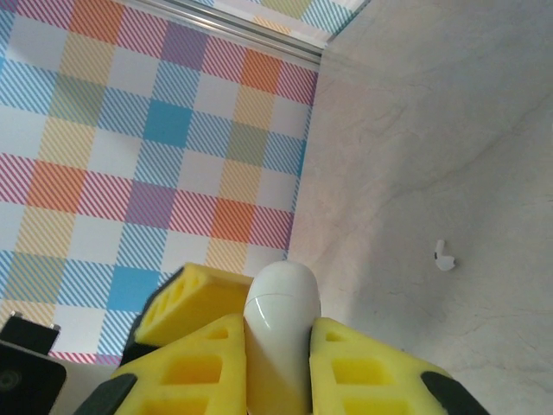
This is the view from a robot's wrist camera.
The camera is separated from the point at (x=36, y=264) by 63.2 cm.
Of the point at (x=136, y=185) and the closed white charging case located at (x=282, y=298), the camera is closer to the closed white charging case located at (x=282, y=298).
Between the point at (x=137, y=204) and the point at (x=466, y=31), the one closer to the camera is the point at (x=466, y=31).
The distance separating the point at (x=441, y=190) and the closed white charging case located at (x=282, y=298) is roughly 31.9 cm.
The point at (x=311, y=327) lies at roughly 8.3 cm from the camera.
